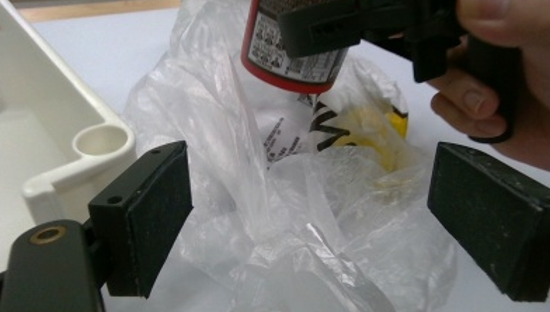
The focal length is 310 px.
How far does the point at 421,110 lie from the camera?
0.309 metres

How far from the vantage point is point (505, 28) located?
114mm

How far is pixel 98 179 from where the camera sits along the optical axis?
0.321ft

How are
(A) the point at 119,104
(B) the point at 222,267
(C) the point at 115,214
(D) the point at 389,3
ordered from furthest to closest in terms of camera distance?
(A) the point at 119,104 → (B) the point at 222,267 → (D) the point at 389,3 → (C) the point at 115,214

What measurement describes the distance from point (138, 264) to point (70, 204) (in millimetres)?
42

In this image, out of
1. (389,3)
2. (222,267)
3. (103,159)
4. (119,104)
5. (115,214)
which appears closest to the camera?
(115,214)

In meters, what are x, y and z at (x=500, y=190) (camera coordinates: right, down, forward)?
(0.055, 0.008, 0.073)

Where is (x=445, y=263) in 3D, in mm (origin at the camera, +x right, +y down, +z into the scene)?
(95, 60, 167)

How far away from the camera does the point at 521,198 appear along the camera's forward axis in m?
0.068

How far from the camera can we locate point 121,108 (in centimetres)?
24.4

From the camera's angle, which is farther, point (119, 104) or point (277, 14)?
point (119, 104)

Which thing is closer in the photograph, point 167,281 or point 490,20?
point 490,20

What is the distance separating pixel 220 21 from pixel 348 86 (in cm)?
11.0

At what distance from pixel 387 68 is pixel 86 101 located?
341 mm

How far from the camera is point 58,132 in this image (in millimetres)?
177

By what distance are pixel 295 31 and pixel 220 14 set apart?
11.2 centimetres

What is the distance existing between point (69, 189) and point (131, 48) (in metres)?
0.274

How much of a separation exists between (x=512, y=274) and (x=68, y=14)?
0.516m

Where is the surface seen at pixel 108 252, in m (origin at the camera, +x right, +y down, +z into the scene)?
(-0.036, 0.021, 0.067)

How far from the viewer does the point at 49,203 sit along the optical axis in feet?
0.287

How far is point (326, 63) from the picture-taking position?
17.5 cm

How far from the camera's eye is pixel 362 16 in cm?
13.7

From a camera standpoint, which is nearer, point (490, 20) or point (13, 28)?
point (490, 20)
